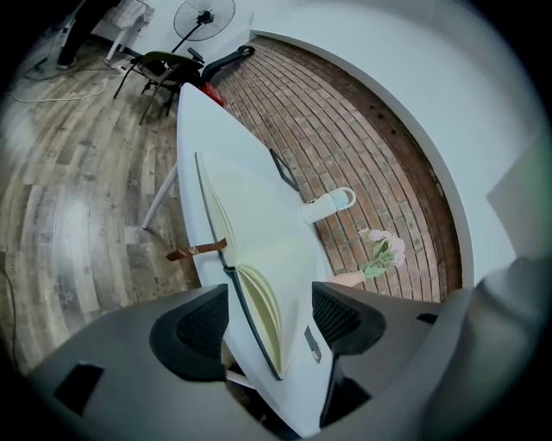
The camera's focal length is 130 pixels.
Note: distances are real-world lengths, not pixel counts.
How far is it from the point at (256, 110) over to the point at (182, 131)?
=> roughly 100.3 cm
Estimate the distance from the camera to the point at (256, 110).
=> 82.4 cm or so.
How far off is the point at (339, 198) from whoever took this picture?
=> That's 45.6 cm.
